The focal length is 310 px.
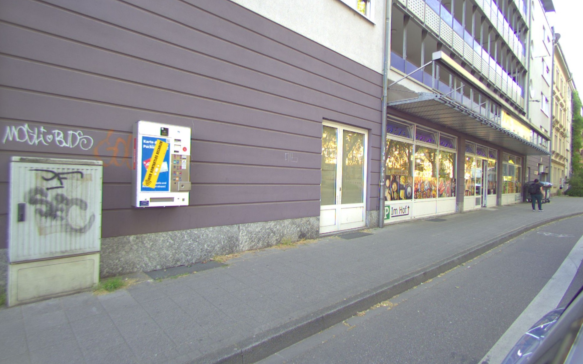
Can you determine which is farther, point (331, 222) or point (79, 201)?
point (331, 222)

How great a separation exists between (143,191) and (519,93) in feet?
77.2

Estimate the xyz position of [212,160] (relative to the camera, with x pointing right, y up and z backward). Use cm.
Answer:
(-122, 32, -478)

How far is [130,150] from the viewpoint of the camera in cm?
391

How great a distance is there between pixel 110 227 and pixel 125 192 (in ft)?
1.44

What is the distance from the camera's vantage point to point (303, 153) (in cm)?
615

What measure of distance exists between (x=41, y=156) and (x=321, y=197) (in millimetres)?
4734

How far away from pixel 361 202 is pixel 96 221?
593cm

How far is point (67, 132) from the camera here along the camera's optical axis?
11.3 ft

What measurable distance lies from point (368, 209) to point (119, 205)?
5.86 m

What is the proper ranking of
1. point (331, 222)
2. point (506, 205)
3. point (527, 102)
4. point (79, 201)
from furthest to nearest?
point (527, 102) → point (506, 205) → point (331, 222) → point (79, 201)

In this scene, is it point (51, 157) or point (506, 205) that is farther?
point (506, 205)

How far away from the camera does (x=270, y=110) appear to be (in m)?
5.51

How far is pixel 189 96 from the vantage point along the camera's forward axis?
4445mm

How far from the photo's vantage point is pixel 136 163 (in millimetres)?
3872

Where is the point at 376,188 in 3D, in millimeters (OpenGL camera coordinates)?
(2177, -158, -8088)

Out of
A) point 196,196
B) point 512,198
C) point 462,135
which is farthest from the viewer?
point 512,198

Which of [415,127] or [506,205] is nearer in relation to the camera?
[415,127]

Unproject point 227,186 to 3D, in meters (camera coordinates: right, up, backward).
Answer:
(-1.02, -0.07, -4.93)

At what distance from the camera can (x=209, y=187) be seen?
186 inches

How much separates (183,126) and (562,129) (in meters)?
44.8

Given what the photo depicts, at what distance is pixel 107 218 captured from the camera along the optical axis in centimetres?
376

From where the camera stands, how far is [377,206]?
8160 mm
